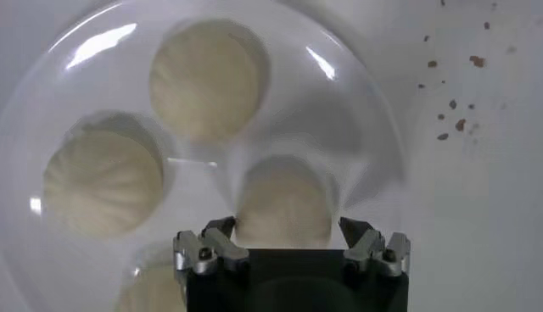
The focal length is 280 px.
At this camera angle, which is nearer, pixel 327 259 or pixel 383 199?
pixel 327 259

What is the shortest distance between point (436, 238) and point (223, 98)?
9.33 inches

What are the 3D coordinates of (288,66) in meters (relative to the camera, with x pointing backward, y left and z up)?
(-0.222, -0.011, 0.073)

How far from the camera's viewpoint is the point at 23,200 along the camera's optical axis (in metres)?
0.219

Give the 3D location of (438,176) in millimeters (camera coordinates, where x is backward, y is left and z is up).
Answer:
(-259, -152, -16)

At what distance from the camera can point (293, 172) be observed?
0.240 metres

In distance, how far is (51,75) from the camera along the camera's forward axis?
20.3 centimetres

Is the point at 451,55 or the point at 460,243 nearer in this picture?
the point at 451,55

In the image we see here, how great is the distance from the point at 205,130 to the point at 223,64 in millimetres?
55

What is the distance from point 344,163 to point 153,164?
15.7cm

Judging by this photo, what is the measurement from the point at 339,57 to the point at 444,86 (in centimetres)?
10.6

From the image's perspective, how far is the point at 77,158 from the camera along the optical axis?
211 millimetres

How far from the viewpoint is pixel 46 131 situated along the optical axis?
0.699 ft

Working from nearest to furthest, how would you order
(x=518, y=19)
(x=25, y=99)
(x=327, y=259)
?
(x=327, y=259) < (x=25, y=99) < (x=518, y=19)

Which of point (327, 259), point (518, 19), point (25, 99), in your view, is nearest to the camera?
point (327, 259)

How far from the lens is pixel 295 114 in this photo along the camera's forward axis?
0.765ft

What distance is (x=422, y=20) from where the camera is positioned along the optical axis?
238 millimetres

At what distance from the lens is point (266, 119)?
23.4 cm

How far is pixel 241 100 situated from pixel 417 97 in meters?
0.154

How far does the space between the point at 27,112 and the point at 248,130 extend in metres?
0.163

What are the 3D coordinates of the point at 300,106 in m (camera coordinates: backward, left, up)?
(-0.231, -0.021, 0.043)

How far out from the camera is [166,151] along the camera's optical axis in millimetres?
233

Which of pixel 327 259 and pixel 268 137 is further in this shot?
pixel 268 137
